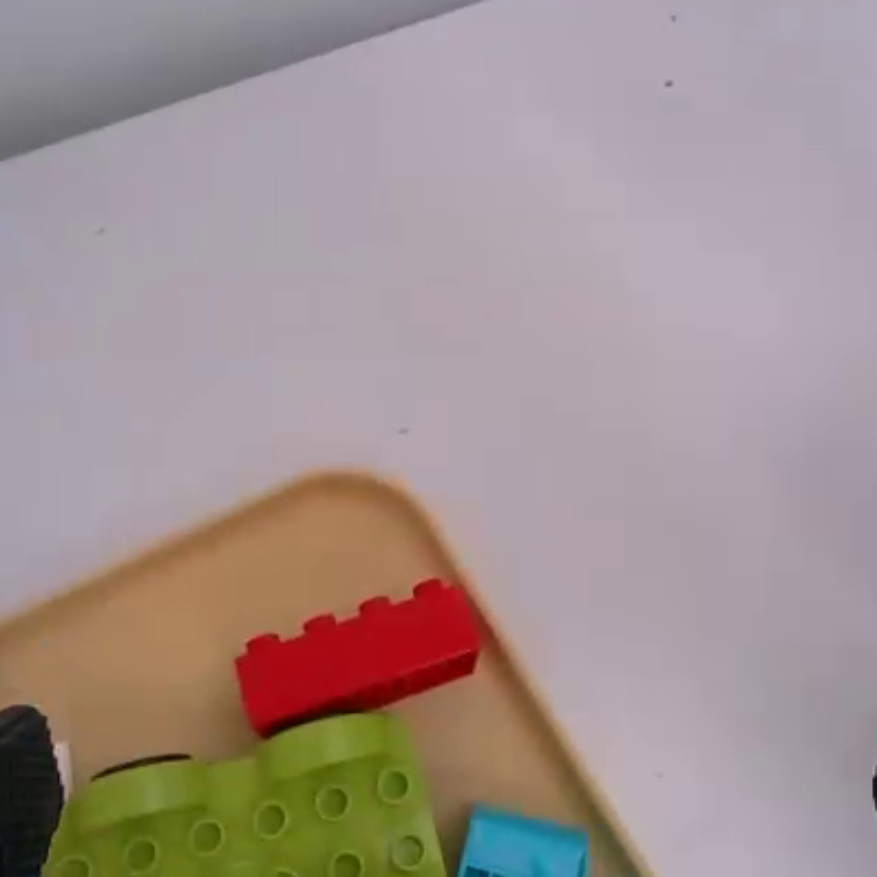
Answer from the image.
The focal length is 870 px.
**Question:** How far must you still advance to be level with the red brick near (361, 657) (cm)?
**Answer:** 11.3

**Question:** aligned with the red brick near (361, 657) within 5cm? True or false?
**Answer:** false

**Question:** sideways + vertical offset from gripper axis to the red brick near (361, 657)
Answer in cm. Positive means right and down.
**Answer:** [-2.9, 8.2]

